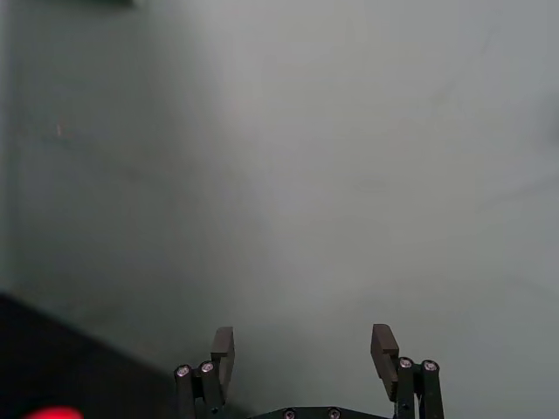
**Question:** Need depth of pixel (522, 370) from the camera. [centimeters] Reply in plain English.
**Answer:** The z-distance from the camera to pixel (522, 370) is 58.5 centimeters.

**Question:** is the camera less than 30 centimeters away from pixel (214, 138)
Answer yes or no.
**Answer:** No.

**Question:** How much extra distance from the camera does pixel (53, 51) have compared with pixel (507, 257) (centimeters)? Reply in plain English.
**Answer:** The range offset of pixel (53, 51) beyond pixel (507, 257) is 16.6 centimeters.

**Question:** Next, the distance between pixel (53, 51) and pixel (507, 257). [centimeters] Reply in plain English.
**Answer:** The direct distance between pixel (53, 51) and pixel (507, 257) works out to 97.2 centimeters.

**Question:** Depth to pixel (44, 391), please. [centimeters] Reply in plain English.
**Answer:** From the lens, pixel (44, 391) is about 37.4 centimeters away.

